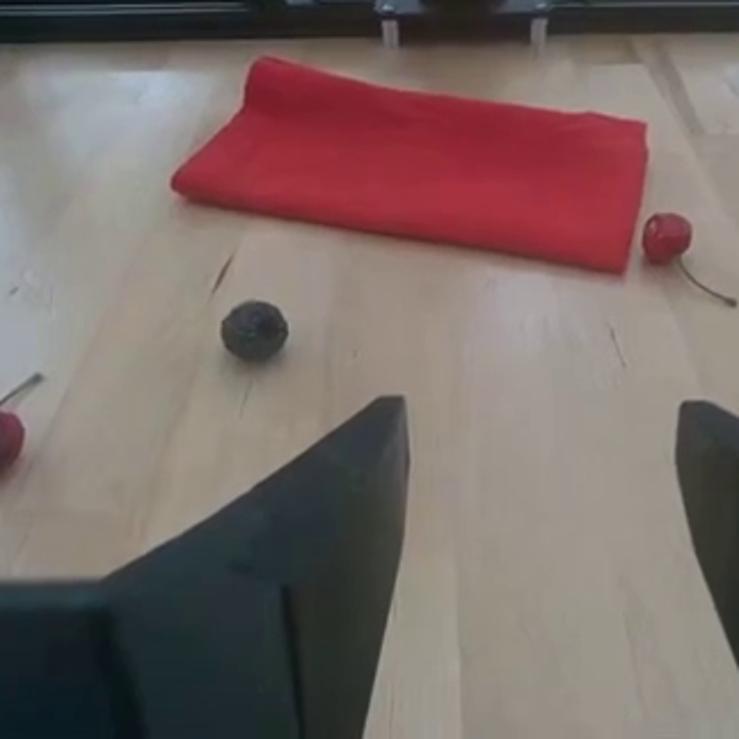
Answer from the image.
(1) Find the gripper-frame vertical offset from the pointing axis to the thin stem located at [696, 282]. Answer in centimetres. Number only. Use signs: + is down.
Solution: 4.0
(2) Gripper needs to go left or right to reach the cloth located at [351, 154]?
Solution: left
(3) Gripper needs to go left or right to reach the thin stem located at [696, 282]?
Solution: right
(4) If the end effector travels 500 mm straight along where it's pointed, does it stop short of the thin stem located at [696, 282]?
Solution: no
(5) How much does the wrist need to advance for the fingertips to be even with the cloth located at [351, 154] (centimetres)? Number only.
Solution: 30.5
